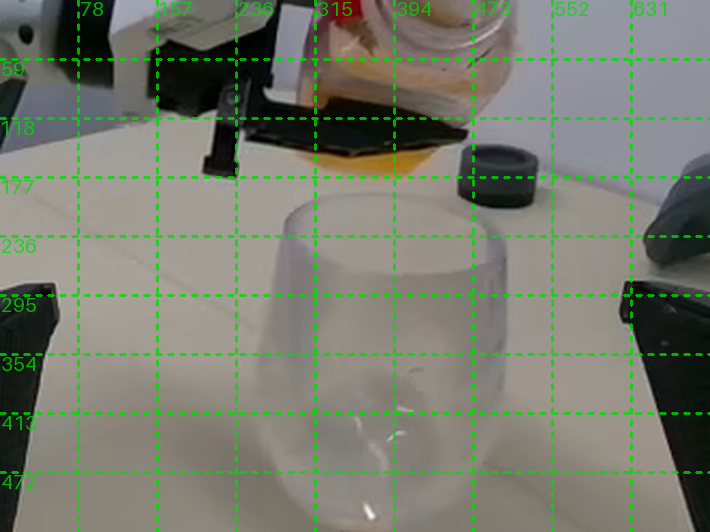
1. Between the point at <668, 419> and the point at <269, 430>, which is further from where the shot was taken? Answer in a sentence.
The point at <269, 430> is more distant.
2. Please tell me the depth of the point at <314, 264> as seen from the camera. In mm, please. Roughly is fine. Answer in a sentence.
The camera is 212 mm from the point at <314, 264>.
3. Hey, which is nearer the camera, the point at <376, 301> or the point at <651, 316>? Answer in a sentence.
It looks like the point at <651, 316> is nearer.
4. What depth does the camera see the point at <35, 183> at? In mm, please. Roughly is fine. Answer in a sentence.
It's about 636 mm away.
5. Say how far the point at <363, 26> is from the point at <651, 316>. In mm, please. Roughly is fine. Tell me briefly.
Estimated: 153 mm.
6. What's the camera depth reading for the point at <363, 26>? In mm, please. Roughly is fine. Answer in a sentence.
I'd say 234 mm.
